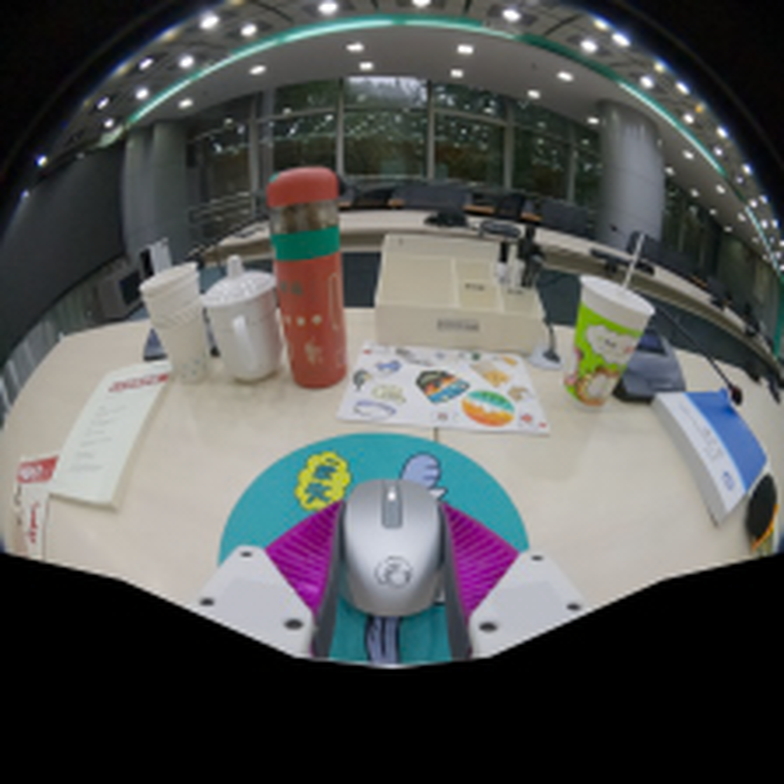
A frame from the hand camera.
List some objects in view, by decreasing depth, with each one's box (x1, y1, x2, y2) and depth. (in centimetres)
- beige storage box: [374, 234, 546, 354]; 39.2 cm
- sticker sheet: [336, 343, 550, 434]; 32.9 cm
- white paper cup: [154, 312, 210, 385]; 30.4 cm
- white paper cup: [144, 276, 200, 318]; 27.2 cm
- white lidded mug: [203, 256, 284, 382]; 26.7 cm
- teal mouse pad: [220, 434, 528, 665]; 23.5 cm
- green paper cup: [564, 276, 654, 410]; 22.4 cm
- red thermos bottle: [266, 168, 346, 388]; 21.5 cm

